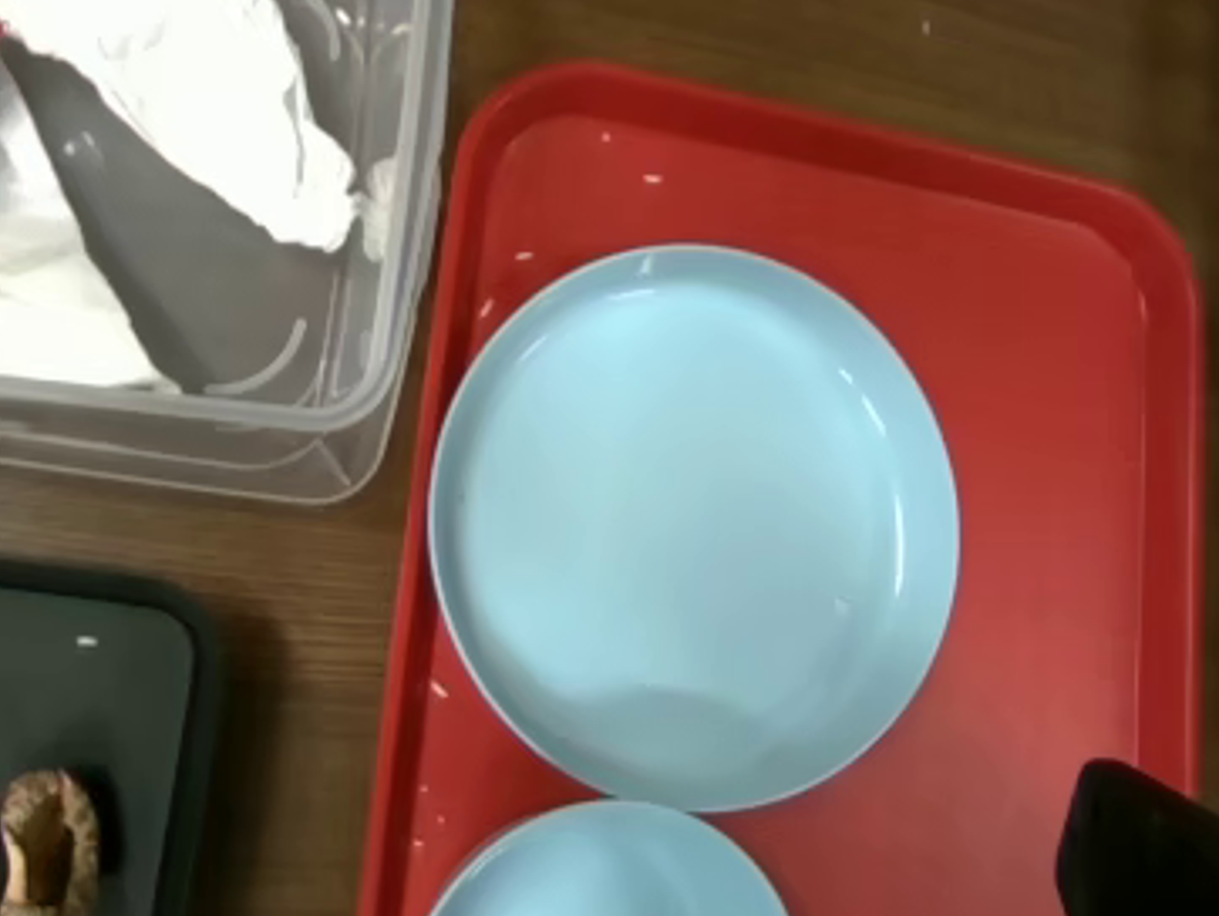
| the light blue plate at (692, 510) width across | 0.18 m |
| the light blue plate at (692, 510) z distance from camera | 0.37 m |
